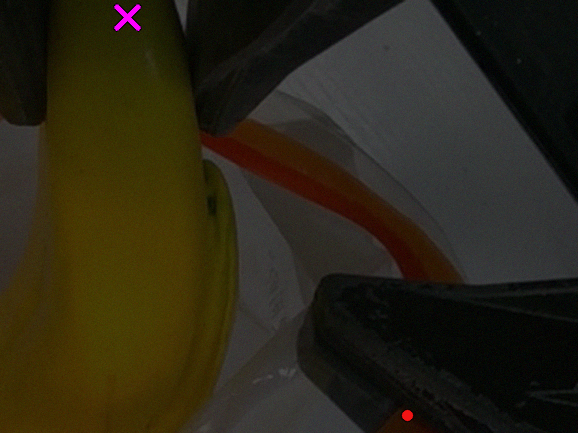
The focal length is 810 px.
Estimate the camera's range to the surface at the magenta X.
11.4 cm
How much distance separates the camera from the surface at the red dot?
14.5 cm
